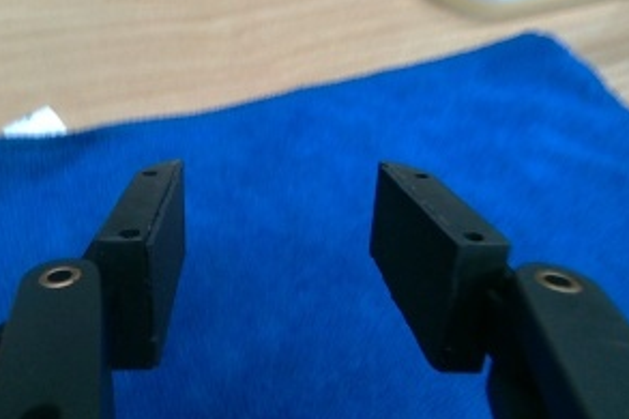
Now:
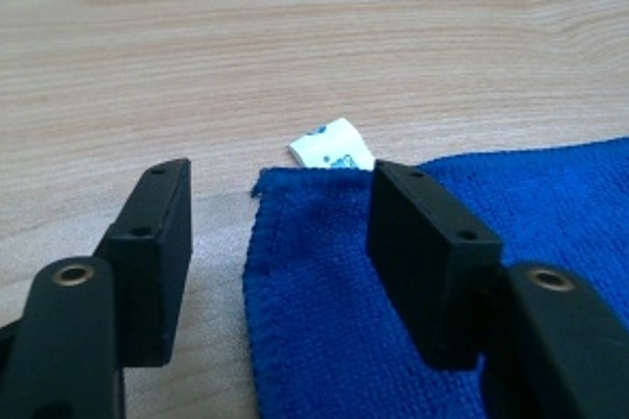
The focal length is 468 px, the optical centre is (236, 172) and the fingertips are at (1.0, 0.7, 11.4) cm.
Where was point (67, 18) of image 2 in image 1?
out of view
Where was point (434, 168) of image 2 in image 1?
[105, 134]
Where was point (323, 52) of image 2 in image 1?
[46, 63]
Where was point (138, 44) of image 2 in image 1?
out of view
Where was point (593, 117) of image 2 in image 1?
[238, 91]
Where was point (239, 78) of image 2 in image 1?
out of view
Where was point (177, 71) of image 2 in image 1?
out of view
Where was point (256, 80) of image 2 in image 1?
out of view
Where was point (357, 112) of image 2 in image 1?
[64, 103]
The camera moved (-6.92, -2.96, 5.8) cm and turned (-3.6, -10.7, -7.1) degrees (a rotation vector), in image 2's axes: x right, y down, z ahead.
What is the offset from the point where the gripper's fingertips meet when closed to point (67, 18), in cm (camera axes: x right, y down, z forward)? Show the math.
Match in image 1: out of view, so can't triangulate
Depth ≈ 17.1 cm
Right of the camera = (x - centre x) × depth / focal length = (67 - 236) × 17.1 / 468 = -6.2 cm
Down from the camera = (y - centre y) × depth / focal length = (18 - 172) × 17.1 / 468 = -5.6 cm
Offset = (right, down, depth) - fingertips = (-6.2, -5.6, 17.1) - (1.0, 0.7, 11.4) = (-7.2, -6.3, 5.7) cm
Between the fingers? no
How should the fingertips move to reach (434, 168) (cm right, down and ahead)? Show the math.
Match in image 1: (105, 134)
Lens distortion: small
Without the rotation = (105, 134) rotated by (3.6, 10.7, 7.1) degrees = (202, 96)
Parallax in x = 202 - 434 = -232 px
Pixels from centre = 202 - 236 = -34 px
Depth = (focal length × move right - pixels from centre × move ahead) / parallax = (468 × (-6.92) - (-34) × 5.8) / (-232) = (-3238.56 - (-197.2)) / (-232) = -3041.36 / (-232) = 13.1 cm
Right of the camera = (x - centre x) × depth / focal length = (434 - 236) × 13.1 / 468 = 5.5 cm
Down from the camera = (y - centre y) × depth / focal length = (168 - 172) × 13.1 / 468 = -0.1 cm
Offset = (right, down, depth) - fingertips = (5.5, -0.1, 13.1) - (1.0, 0.7, 11.4) = (4.5, -0.8, 1.7) cm
Between the fingers? no
